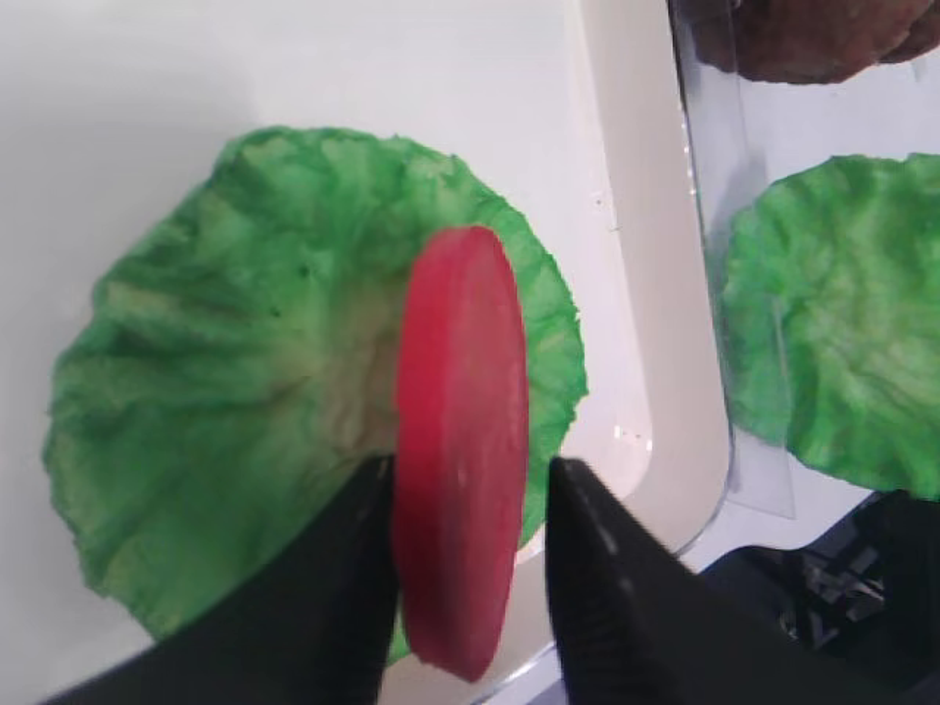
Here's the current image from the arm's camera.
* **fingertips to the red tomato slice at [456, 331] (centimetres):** 3.3
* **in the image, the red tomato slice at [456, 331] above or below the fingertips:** above
